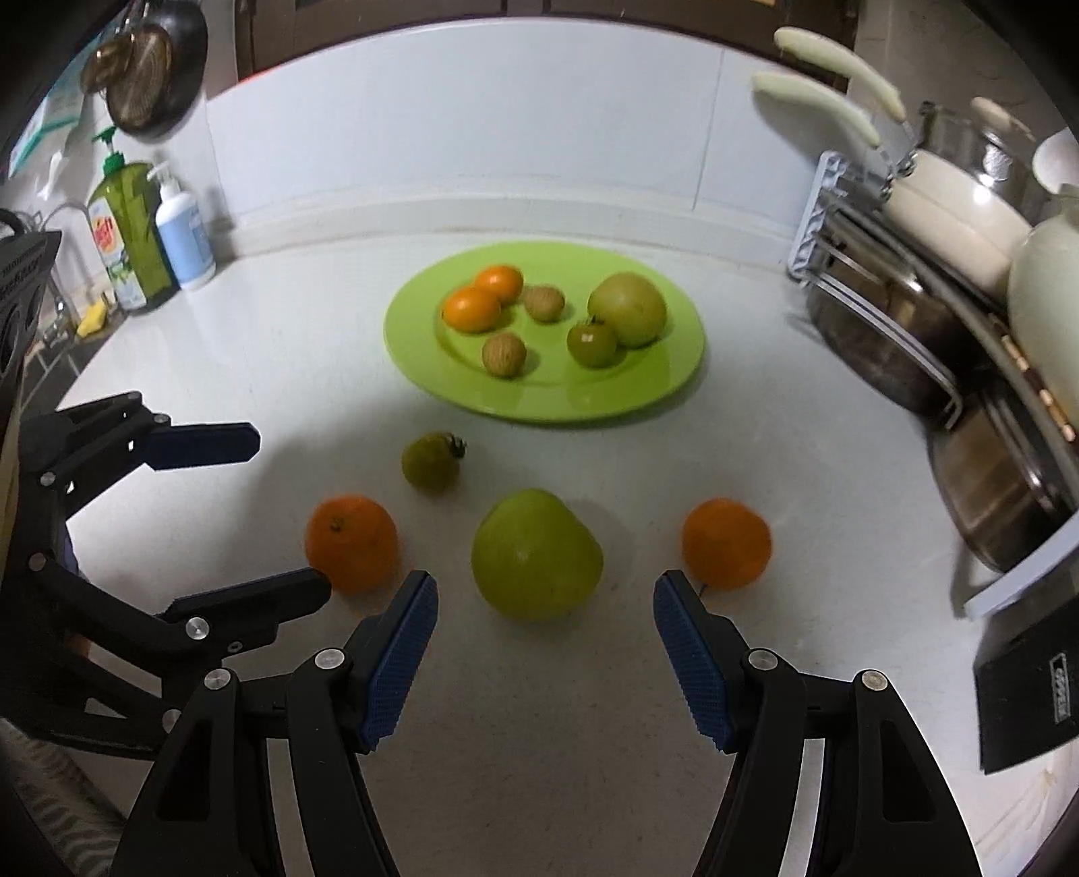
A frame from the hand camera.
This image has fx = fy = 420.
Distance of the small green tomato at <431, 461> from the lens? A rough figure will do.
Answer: 18 cm
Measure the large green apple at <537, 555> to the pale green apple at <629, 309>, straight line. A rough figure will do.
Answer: 17 cm
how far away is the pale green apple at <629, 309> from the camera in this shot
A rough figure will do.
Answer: 24 cm
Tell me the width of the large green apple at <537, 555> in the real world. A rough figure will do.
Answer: 4 cm
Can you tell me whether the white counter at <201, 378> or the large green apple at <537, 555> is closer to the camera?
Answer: the large green apple
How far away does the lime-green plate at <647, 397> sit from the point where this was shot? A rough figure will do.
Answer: 22 cm
